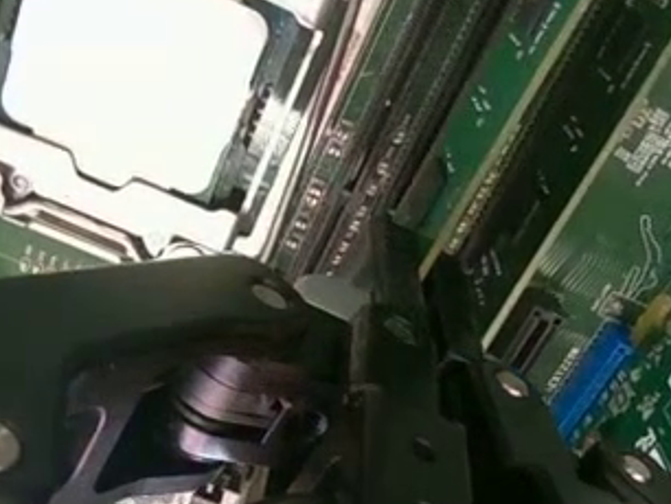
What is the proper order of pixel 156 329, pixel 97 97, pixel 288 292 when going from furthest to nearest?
pixel 97 97
pixel 288 292
pixel 156 329

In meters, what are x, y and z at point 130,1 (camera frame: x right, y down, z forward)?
(-0.037, -0.045, 0.160)

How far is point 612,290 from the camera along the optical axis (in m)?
0.187

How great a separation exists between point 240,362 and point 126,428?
0.016 m

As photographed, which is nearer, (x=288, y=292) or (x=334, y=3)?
(x=288, y=292)

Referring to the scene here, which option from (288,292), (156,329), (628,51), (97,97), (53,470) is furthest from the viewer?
(97,97)

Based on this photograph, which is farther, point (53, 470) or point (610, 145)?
point (610, 145)

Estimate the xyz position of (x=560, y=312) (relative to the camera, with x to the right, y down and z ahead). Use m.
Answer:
(0.047, 0.013, 0.183)

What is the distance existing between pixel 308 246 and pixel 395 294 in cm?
5.0

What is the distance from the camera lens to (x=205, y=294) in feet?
0.364

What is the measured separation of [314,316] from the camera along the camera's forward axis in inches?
4.97

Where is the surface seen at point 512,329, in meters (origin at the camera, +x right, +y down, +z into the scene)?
(0.038, 0.017, 0.187)

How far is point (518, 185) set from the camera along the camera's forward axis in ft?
0.560

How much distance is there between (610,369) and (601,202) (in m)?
0.036

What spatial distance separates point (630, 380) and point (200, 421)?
10.1 cm

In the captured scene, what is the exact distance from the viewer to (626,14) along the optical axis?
0.151 m

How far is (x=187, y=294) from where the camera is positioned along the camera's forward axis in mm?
109

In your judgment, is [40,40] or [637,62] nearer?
[637,62]

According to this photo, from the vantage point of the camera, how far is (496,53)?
0.538 feet

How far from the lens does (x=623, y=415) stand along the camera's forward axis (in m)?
0.172

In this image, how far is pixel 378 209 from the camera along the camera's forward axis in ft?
0.593

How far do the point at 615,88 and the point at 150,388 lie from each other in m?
0.090

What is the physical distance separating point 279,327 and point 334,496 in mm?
32
